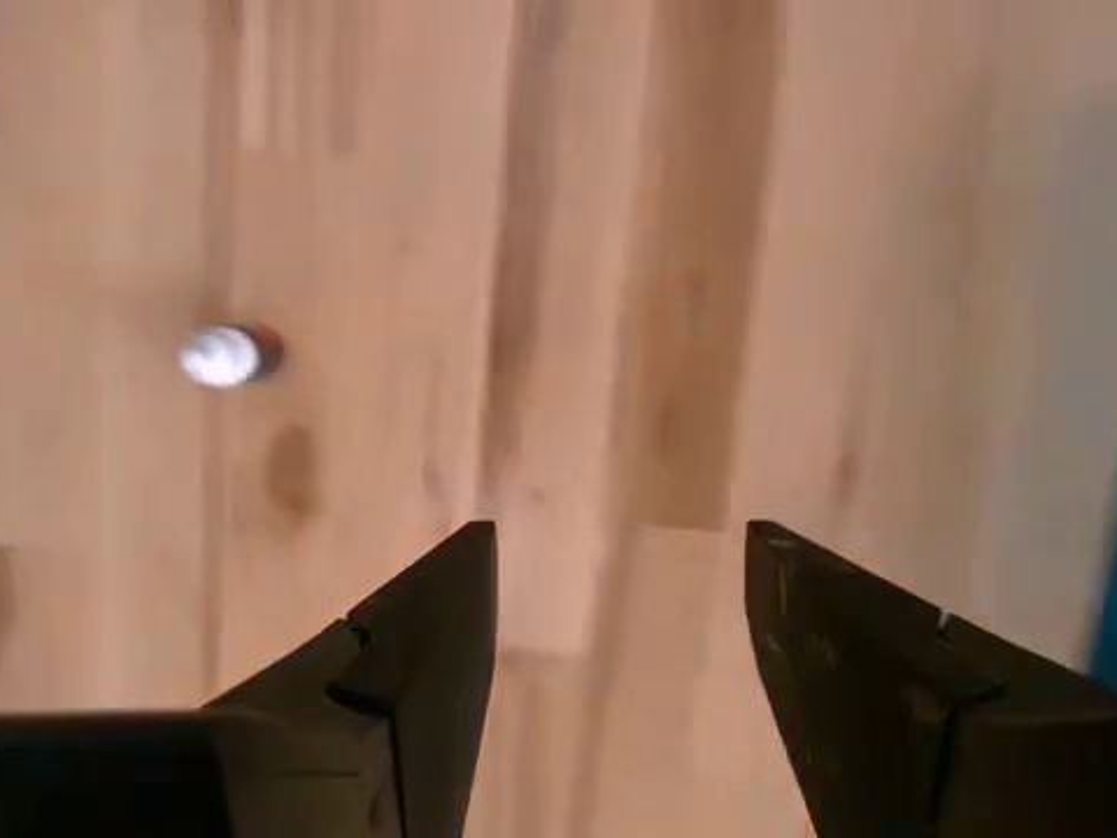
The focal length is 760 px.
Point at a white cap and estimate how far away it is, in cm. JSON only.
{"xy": [222, 352], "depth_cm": 22.3}
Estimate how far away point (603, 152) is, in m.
0.253
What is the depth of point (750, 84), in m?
0.250
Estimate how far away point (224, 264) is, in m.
0.257
